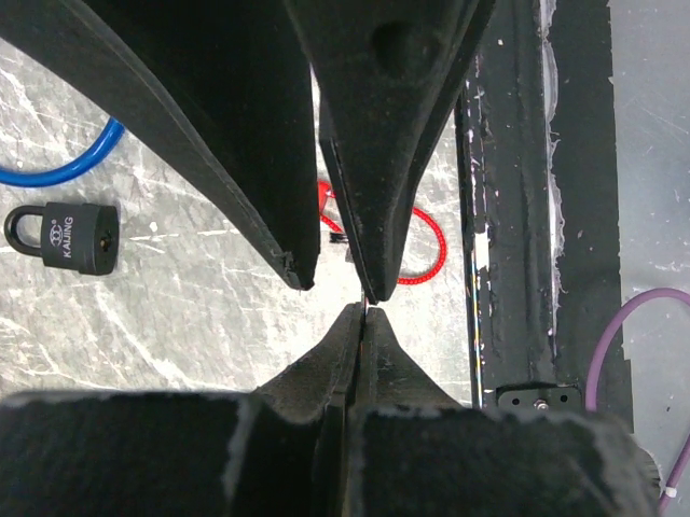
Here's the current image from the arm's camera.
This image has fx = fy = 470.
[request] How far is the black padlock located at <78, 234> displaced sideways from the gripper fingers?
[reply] Maybe 23.7 cm left.
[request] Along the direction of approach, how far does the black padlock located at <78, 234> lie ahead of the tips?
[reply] Estimated 16.1 cm.
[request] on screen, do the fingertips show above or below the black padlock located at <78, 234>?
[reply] In the photo, the fingertips are below the black padlock located at <78, 234>.
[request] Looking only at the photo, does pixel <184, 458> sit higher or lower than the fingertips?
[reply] Pixel <184, 458> is lower in the photo.
